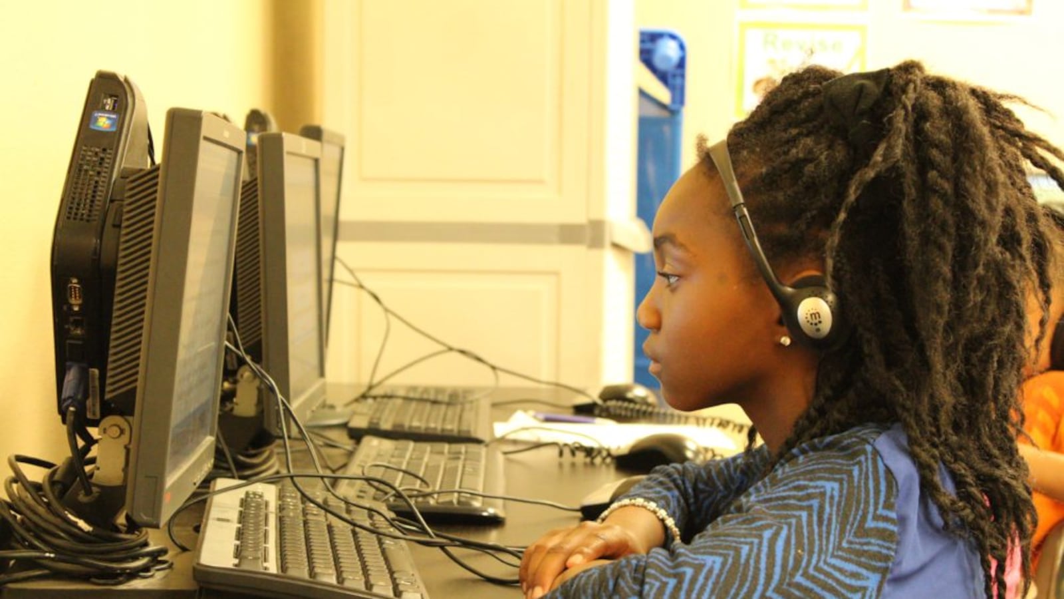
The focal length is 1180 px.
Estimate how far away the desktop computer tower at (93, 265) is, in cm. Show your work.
Edge pixels: (129, 78), (60, 416)
Real size ≈ 27.3 cm
Size in pixels = sqrt((129 - 60)^2 + (416 - 78)^2) = 345 px
Distance = focal length * real size / size in pixels = 1180 * 27.3 / 345 = 93.4 cm
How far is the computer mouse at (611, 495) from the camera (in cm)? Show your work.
Edge pixels: (583, 520), (637, 475)
Real size ≈ 7.4 cm
Size in pixels = sqrt((637 - 583)^2 + (520 - 475)^2) = 70 px
Distance = focal length * real size / size in pixels = 1180 * 7.4 / 70 = 124.7 cm
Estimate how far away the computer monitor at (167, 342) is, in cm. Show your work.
Edge pixels: (207, 113), (133, 524)
Real size ≈ 30.9 cm
Size in pixels = sqrt((207 - 133)^2 + (524 - 113)^2) = 418 px
Distance = focal length * real size / size in pixels = 1180 * 30.9 / 418 = 87.2 cm
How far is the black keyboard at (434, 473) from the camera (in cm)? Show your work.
Edge pixels: (337, 482), (504, 494)
Real size ≈ 19.1 cm
Size in pixels = sqrt((504 - 337)^2 + (494 - 482)^2) = 167 px
Distance = focal length * real size / size in pixels = 1180 * 19.1 / 167 = 135.0 cm
